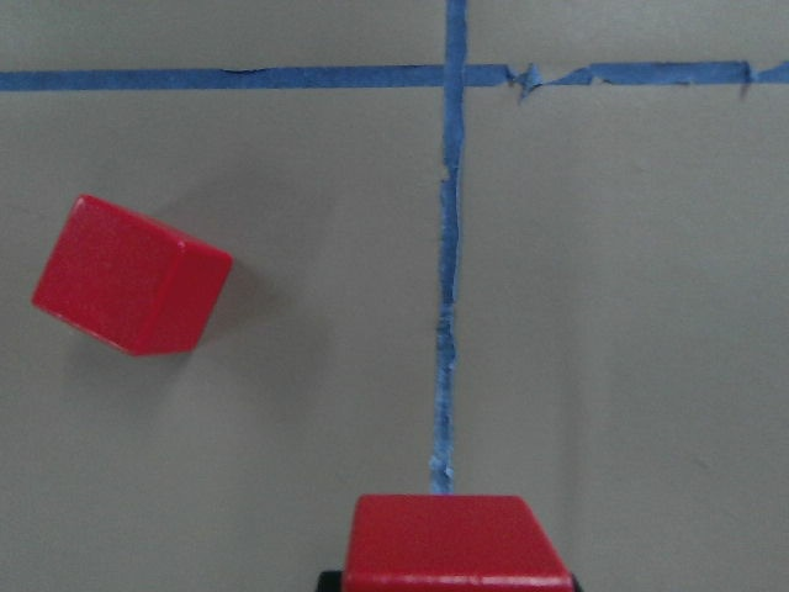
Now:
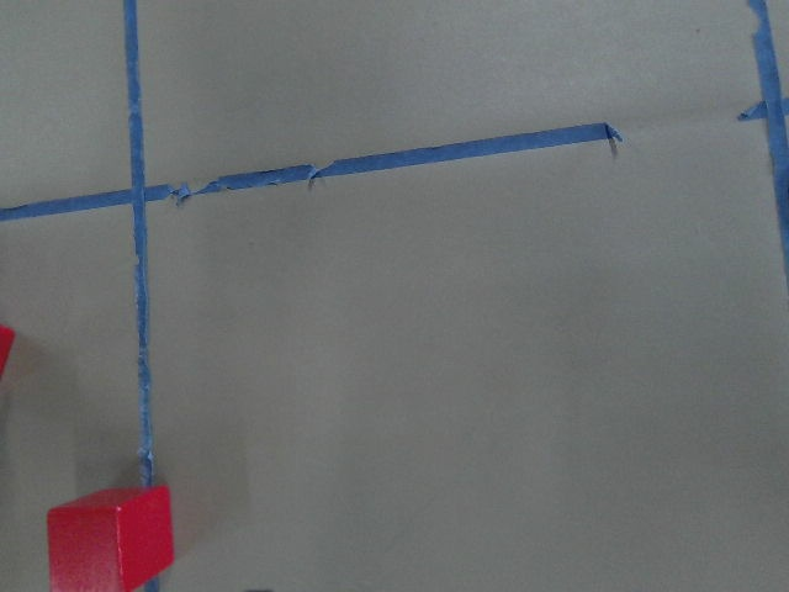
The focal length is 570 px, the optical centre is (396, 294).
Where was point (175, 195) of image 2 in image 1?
[517, 82]
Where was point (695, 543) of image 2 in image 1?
out of view
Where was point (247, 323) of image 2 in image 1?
[620, 288]
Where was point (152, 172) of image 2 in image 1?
[480, 43]
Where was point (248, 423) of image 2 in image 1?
[611, 437]
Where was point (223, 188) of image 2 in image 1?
[597, 80]
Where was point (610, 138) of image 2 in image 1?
out of view
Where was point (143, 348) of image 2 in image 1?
[445, 305]
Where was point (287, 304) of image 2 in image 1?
[690, 266]
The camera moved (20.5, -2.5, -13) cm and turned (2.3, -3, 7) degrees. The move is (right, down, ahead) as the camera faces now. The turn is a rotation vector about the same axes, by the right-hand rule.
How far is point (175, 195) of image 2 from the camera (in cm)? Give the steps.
Match in image 1: (517, 82)
Lens distortion: small
Corrected for the turn = (517, 82) rotated by (-2.3, 3, -7) degrees = (521, 91)
Parallax in x = 521 − 175 = 346 px
Pixels from centre = 521 − 396 = 125 px
Depth = (focal length × move right − pixels from centre × move ahead) ÷ parallax = (570 × 20.5 − 125 × (-13)) ÷ 346 = (11685 − (-1625)) ÷ 346 = 13310 ÷ 346 = 38.5 cm
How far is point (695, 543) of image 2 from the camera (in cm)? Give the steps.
Match in image 1: out of view, so can't triangulate
Depth ≈ 31.2 cm
